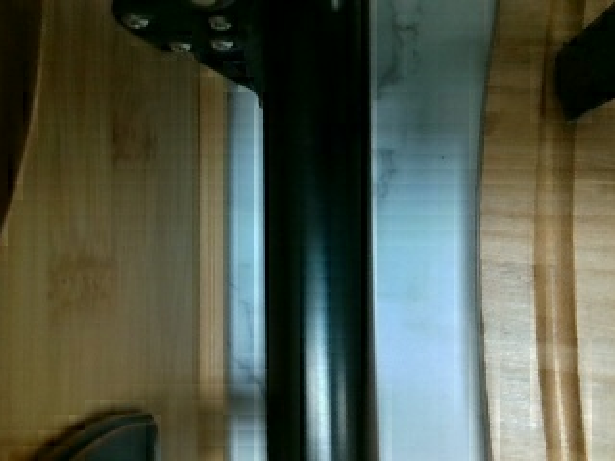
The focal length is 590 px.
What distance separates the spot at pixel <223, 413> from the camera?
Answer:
Close to 19.8 centimetres.
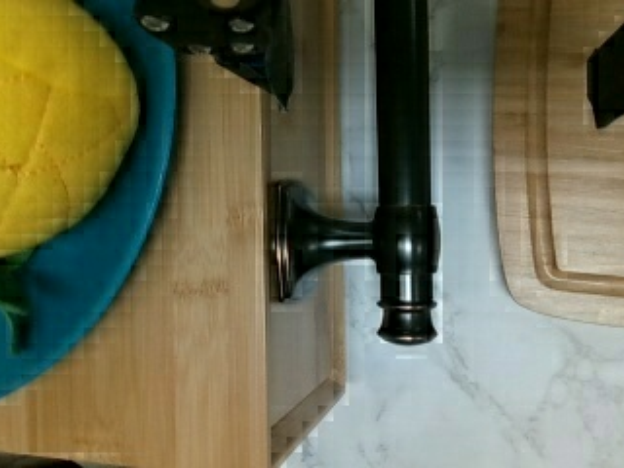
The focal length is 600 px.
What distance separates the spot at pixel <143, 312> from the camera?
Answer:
Close to 23.0 centimetres.
